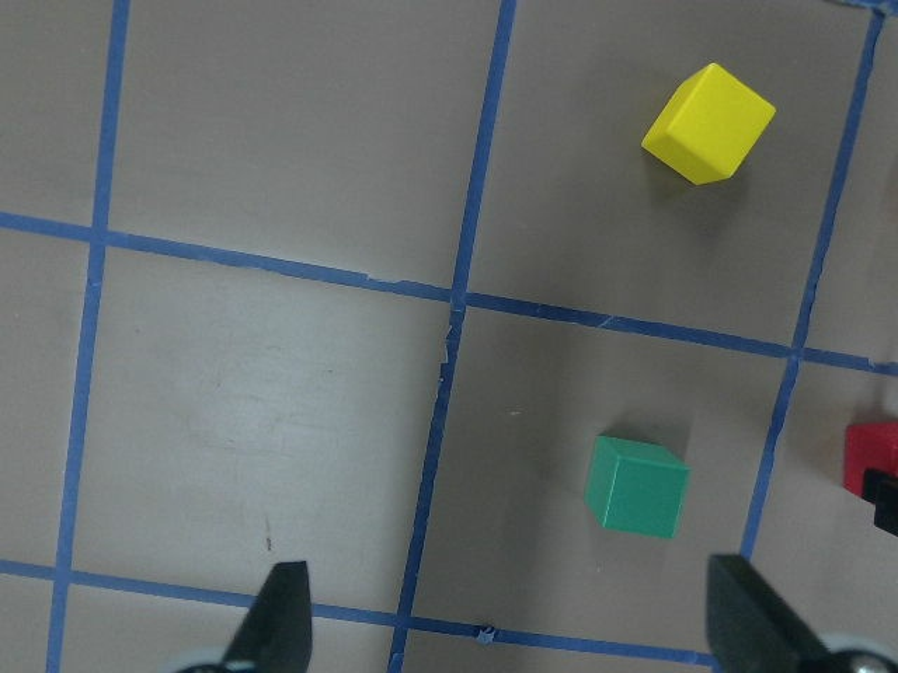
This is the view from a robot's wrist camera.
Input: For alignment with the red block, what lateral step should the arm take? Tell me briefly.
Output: Maybe 10.8 inches right.
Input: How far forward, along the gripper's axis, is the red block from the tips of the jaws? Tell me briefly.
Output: Estimated 11.3 inches.
